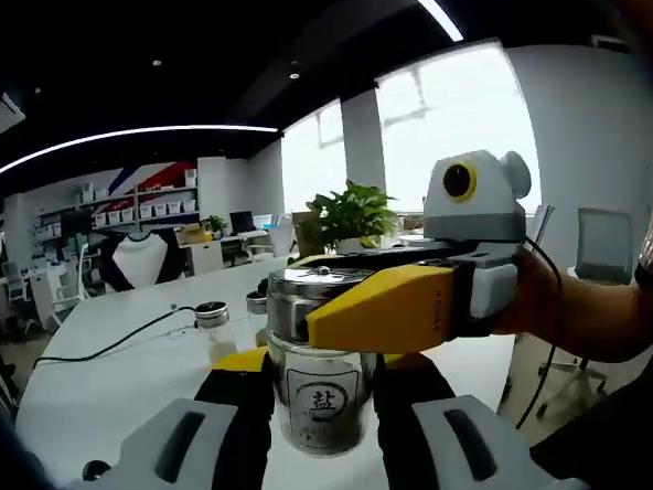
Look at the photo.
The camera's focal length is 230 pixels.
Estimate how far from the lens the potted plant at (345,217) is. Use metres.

0.9

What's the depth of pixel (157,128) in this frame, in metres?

2.4

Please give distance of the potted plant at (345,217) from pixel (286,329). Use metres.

0.8

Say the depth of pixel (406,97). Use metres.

2.2

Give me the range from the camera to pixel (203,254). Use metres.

2.5

